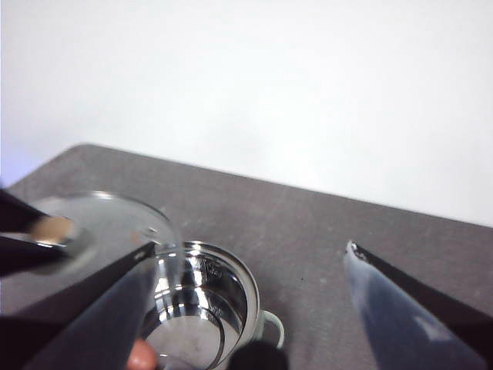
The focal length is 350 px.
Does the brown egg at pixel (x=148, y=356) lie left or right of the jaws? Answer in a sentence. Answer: In the photo, the brown egg at pixel (x=148, y=356) is found to the left of the gripper.
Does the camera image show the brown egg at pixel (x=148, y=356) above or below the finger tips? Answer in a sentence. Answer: In the camera image, the brown egg at pixel (x=148, y=356) is below the finger tips.
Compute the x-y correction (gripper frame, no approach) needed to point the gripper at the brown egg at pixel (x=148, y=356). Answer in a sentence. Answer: To center the brown egg at pixel (x=148, y=356) on the tool axis, the gripper moves 0.144 meters left and 0.327 meters down.
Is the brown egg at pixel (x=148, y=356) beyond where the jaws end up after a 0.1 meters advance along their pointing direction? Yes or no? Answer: yes
